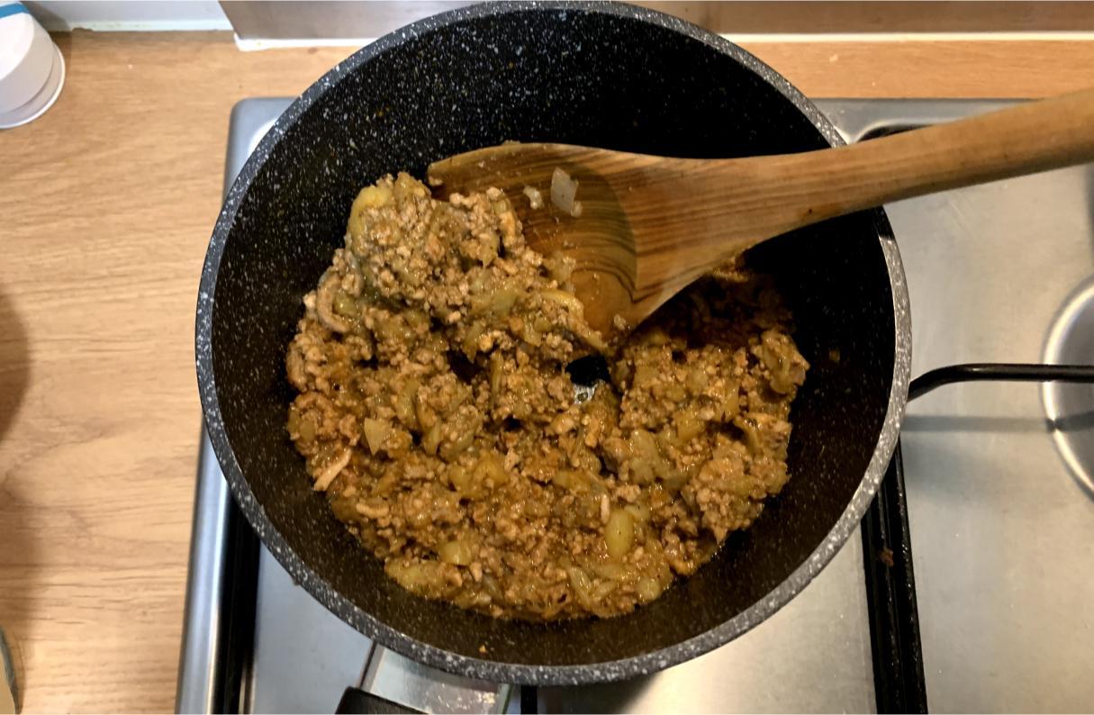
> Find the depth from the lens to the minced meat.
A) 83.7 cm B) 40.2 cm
B) 40.2 cm
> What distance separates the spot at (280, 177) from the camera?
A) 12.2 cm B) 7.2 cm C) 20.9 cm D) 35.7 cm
D) 35.7 cm
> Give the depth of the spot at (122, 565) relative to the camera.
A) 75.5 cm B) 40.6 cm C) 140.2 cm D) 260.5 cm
B) 40.6 cm
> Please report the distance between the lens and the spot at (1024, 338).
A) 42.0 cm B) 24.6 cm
A) 42.0 cm
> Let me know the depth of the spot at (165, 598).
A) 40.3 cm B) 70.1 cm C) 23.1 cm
A) 40.3 cm
